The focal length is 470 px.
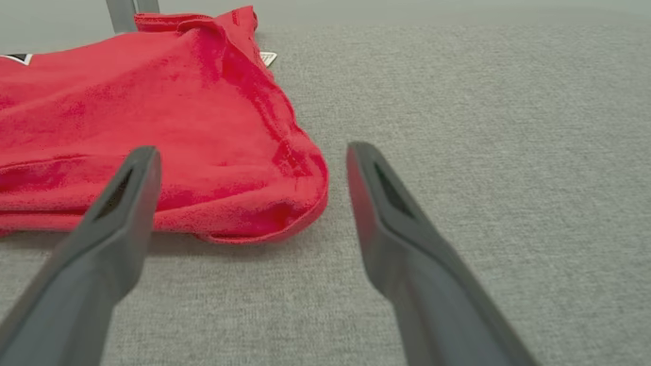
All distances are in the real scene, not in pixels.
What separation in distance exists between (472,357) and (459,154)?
0.19 meters

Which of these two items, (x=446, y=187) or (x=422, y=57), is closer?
(x=446, y=187)

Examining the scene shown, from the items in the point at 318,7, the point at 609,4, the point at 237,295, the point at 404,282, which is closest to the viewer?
the point at 404,282

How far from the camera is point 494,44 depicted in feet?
1.16

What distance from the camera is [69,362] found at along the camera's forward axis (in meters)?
0.06

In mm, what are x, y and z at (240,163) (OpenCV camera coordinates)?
(-39, -8, 213)

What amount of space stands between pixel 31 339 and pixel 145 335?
117 mm

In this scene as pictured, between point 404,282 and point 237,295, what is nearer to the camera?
point 404,282

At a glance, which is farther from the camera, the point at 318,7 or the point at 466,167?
the point at 318,7

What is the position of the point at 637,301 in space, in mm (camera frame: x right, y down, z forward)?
(112, 42, 198)

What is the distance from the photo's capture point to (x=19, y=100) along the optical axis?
20.5 centimetres

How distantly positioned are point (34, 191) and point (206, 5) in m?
0.53

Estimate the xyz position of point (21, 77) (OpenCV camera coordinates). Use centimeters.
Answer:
(-15.7, -5.3, 21.3)

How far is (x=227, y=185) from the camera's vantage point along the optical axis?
191mm

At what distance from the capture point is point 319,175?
203 millimetres

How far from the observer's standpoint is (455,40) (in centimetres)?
35.8

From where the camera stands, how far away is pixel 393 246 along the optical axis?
0.09m

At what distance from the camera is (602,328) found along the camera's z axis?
0.620 ft

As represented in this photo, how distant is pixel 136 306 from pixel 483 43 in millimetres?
297

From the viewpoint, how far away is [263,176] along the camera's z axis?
20.1 cm

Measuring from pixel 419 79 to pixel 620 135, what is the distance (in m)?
0.11

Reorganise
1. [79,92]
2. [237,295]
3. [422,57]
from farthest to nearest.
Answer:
[422,57] → [79,92] → [237,295]

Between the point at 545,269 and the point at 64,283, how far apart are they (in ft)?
0.61
